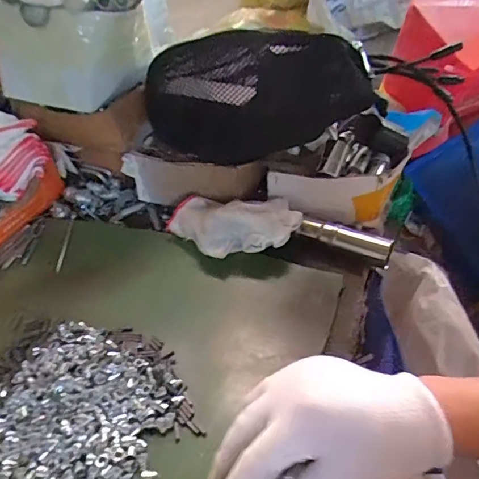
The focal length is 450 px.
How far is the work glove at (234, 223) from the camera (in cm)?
45.6
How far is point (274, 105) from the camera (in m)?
0.45
